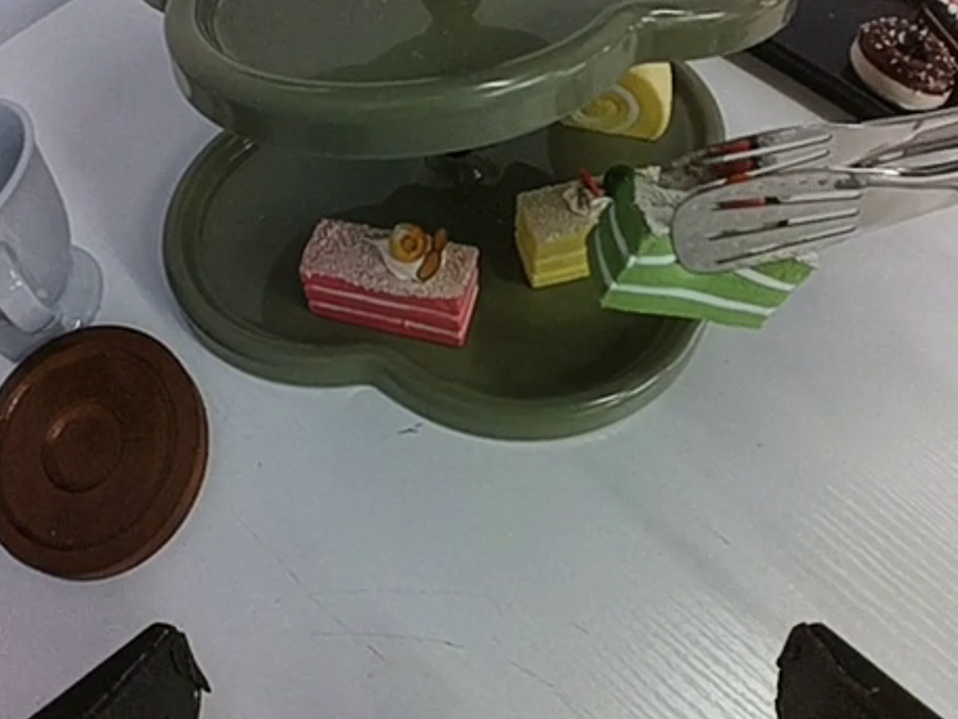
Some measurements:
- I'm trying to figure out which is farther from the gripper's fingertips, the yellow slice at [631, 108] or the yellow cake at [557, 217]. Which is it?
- The yellow slice
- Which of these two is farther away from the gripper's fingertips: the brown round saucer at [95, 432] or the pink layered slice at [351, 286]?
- The brown round saucer
